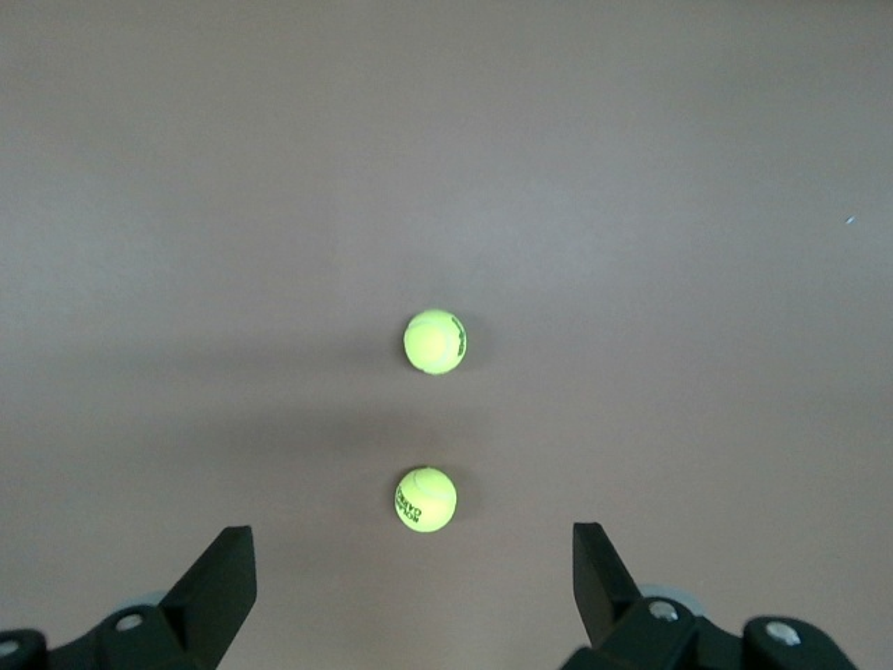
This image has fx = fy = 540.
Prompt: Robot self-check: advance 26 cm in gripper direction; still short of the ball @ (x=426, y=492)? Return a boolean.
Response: true

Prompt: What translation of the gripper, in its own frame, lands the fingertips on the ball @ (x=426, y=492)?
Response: left: 1.0 cm, down: 15.2 cm, forward: 39.7 cm

